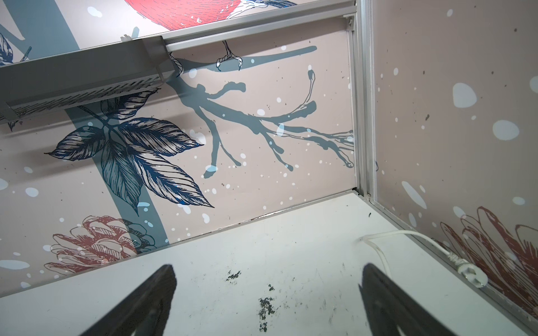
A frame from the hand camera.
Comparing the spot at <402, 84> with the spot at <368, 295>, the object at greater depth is the spot at <402, 84>.
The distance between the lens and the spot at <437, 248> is 335 mm.
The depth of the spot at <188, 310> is 315 mm.
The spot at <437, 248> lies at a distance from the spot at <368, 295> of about 365 mm.
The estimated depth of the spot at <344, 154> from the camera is 526 mm.
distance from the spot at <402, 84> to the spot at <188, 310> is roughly 534 mm
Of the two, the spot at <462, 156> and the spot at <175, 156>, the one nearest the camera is the spot at <462, 156>.
